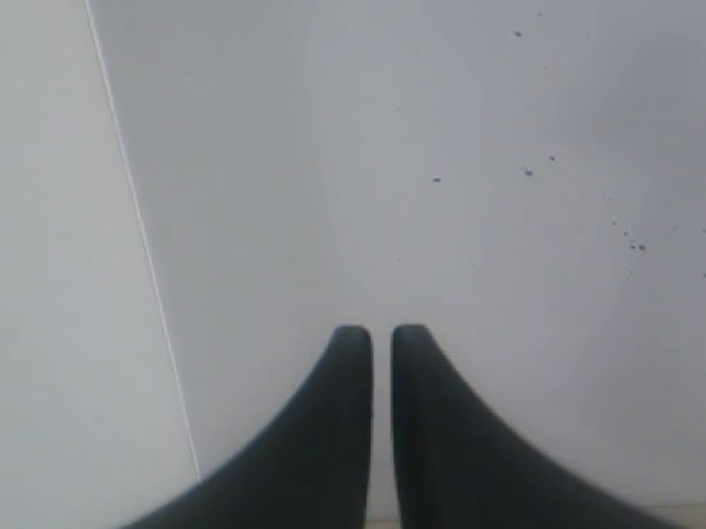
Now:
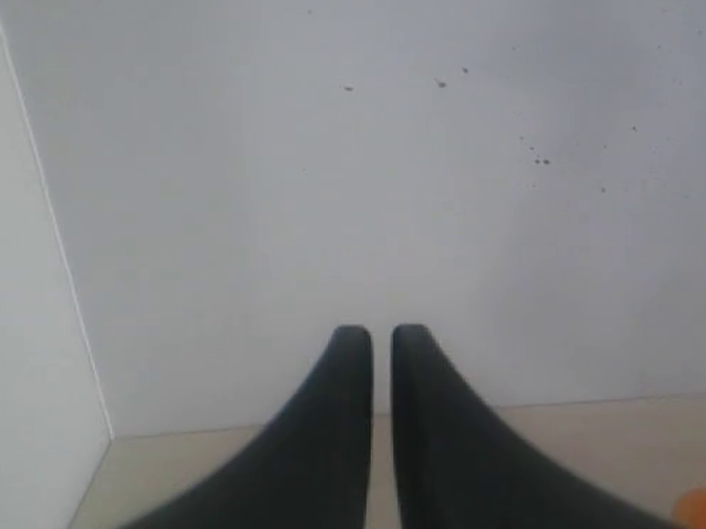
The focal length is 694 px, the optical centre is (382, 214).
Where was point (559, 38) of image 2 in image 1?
[647, 125]
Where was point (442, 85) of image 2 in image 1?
[528, 173]
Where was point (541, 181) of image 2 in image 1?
[636, 267]
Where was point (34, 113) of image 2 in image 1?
[147, 213]
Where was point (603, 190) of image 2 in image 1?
[704, 275]
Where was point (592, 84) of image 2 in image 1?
[684, 168]
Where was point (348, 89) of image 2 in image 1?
[436, 181]
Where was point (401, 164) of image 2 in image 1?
[490, 253]
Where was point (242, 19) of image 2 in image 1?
[335, 120]
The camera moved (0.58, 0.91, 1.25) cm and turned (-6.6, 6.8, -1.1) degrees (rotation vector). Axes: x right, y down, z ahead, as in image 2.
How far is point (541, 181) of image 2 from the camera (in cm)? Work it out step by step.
Same point in image 1: (636, 267)
Lens distortion: small
Without the rotation = (636, 267) rotated by (6.6, -6.8, 1.1) degrees = (545, 190)
Disparity in y = 190 - 181 = 9 px, too small to triangulate
Estimated depth: about 71.6 cm
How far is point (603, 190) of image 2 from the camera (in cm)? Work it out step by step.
Same point in image 1: (704, 275)
Lens distortion: small
Without the rotation = (704, 275) rotated by (6.6, -6.8, 1.1) degrees = (607, 199)
Disparity in y = 199 - 190 = 9 px, too small to triangulate
Estimated depth: about 72.2 cm
